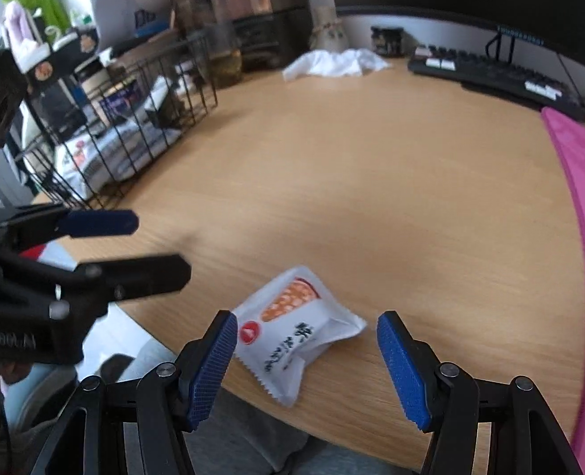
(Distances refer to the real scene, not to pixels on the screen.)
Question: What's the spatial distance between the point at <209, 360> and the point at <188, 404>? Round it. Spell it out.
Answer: two centimetres

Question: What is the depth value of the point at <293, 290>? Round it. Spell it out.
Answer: thirteen centimetres

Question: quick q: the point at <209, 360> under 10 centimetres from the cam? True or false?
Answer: true

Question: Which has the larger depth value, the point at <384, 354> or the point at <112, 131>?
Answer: the point at <112, 131>

